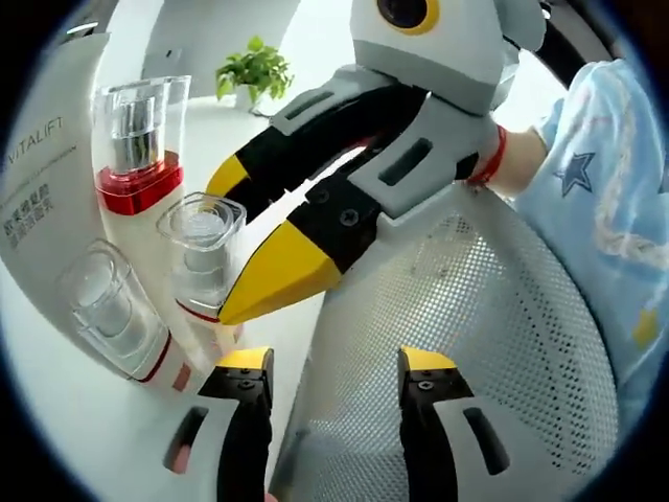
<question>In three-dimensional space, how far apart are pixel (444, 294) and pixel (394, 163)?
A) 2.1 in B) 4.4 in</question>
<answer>B</answer>
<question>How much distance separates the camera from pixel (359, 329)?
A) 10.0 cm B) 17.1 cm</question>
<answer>B</answer>
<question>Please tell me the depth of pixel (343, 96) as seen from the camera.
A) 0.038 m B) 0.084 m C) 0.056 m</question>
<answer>B</answer>
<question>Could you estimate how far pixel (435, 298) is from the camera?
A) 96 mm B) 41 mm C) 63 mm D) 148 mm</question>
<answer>D</answer>
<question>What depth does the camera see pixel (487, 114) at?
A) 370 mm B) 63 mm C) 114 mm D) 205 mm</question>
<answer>B</answer>
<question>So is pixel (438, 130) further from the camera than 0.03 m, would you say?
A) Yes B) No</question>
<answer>A</answer>
